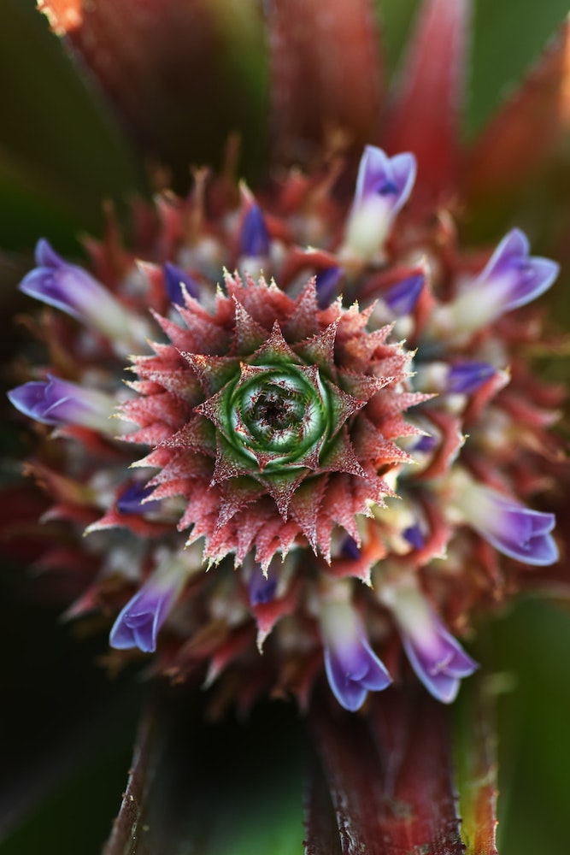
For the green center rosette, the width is 1.5 centimetres.
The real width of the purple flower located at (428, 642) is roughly 0.7 centimetres.
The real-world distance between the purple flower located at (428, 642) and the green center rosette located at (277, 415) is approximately 4.8 centimetres.
